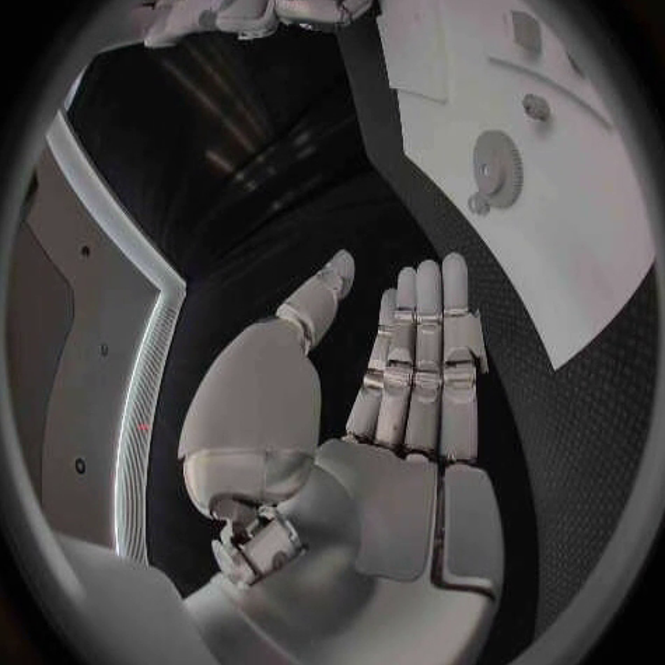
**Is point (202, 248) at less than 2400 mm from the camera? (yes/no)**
Yes.

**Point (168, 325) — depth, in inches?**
51.9

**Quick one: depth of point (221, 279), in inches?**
50.3

